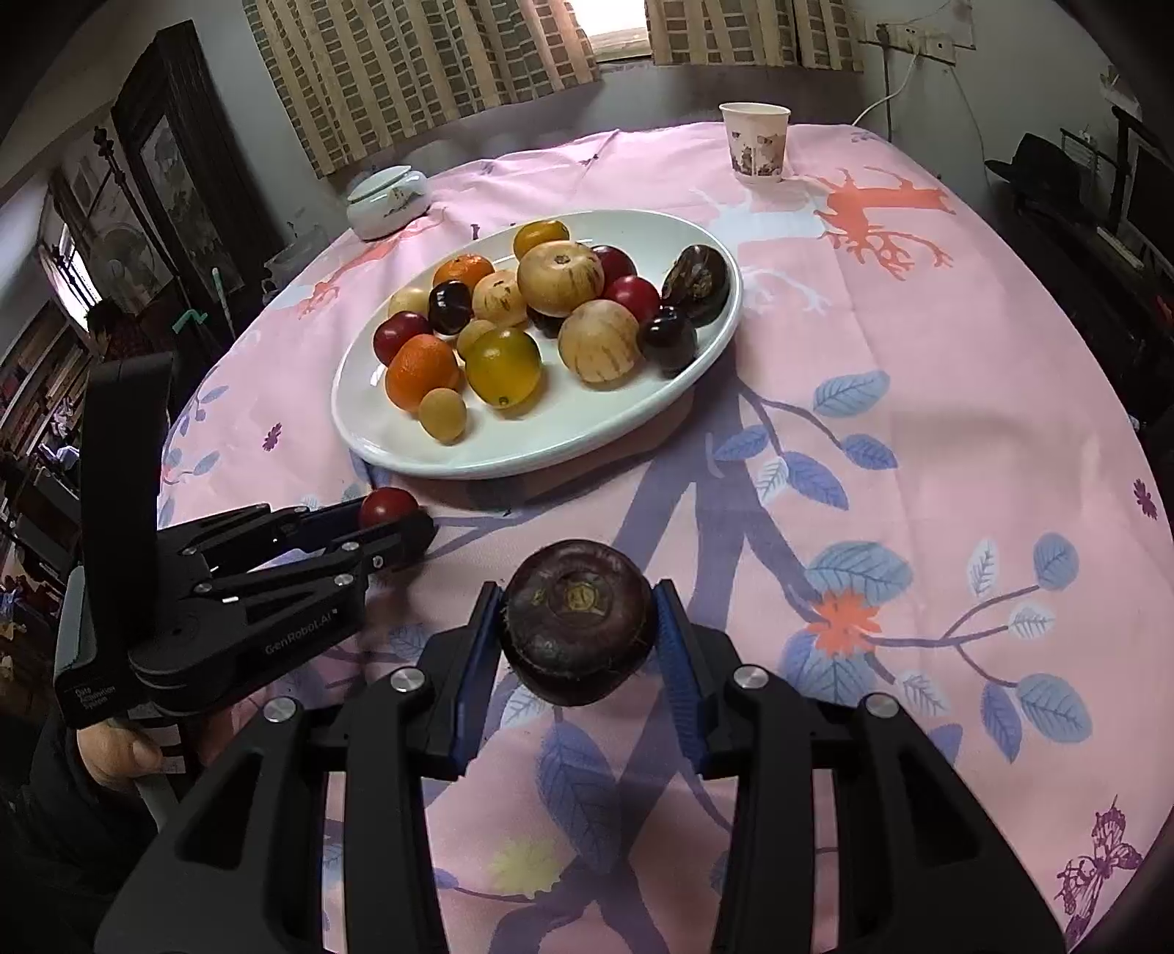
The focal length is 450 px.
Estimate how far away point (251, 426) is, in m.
0.330
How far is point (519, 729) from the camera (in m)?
0.145
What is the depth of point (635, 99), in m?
0.818
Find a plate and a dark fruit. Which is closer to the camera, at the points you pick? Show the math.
Plate: at (588, 441), depth ≈ 17.3 cm
Dark fruit: at (578, 621), depth ≈ 10.4 cm
Comparison: 10.4 < 17.3
Answer: dark fruit
